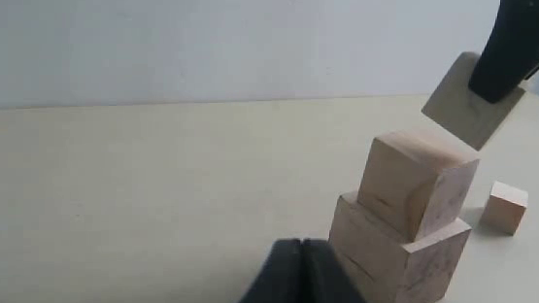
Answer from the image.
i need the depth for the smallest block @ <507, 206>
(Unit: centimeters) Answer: Looks like 52.3 centimeters.
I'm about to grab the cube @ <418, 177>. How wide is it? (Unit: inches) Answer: Something like 3.2 inches.
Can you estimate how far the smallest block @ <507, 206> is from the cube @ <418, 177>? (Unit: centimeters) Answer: Roughly 22.5 centimeters in a straight line.
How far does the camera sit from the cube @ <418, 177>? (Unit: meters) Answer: Estimated at 0.350 meters.
